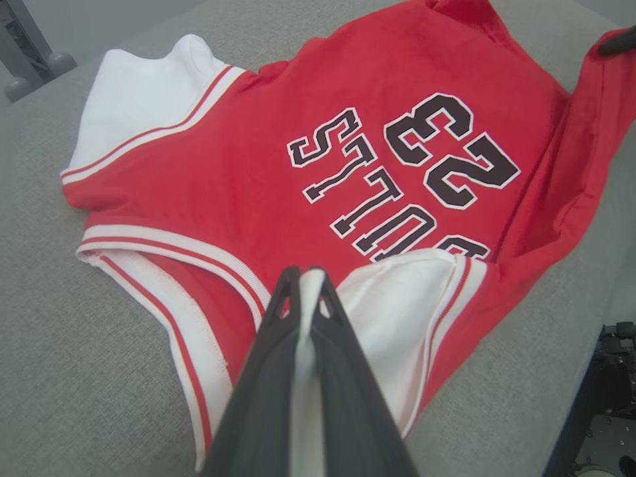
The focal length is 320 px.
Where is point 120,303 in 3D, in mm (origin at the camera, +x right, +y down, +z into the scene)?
(-112, 37, 179)

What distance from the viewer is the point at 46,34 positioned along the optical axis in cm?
47.1

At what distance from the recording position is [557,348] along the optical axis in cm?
20.4

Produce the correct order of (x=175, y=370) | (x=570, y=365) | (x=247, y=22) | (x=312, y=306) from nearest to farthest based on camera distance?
(x=312, y=306) → (x=175, y=370) → (x=570, y=365) → (x=247, y=22)

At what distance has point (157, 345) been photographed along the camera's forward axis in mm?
170

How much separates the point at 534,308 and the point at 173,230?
234 mm

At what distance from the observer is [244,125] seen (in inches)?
9.15

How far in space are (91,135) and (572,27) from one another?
1.682ft

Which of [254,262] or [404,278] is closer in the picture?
[404,278]

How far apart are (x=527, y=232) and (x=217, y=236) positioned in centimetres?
20.4

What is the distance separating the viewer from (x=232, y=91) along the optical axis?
24.6 cm

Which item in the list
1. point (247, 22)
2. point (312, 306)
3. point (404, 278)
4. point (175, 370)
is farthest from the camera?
point (247, 22)

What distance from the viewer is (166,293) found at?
178 millimetres

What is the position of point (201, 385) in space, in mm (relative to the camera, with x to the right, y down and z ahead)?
(-60, 75, 160)

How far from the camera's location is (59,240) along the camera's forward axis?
19.7cm

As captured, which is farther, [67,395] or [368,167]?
[368,167]

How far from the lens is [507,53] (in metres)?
0.298

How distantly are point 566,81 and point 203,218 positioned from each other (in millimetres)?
366

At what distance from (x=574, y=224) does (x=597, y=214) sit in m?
0.089

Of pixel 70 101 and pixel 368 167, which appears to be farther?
pixel 70 101

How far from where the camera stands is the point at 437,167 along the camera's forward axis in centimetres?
23.9

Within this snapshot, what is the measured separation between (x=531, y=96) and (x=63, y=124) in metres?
0.388

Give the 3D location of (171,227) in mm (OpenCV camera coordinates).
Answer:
(-86, -6, 188)
